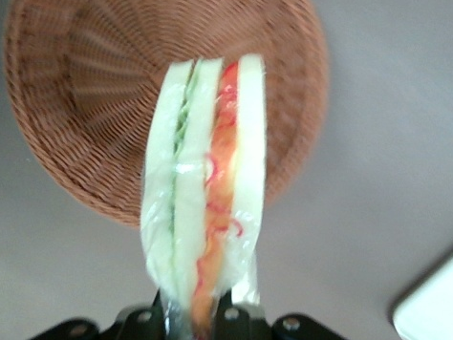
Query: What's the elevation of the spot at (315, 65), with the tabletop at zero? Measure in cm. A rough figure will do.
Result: 6 cm
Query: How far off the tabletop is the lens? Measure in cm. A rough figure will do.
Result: 38 cm
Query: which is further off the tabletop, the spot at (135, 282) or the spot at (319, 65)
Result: The spot at (319, 65)
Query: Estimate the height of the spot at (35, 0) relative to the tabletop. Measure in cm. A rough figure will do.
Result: 5 cm
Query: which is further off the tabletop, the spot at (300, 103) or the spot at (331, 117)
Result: The spot at (300, 103)
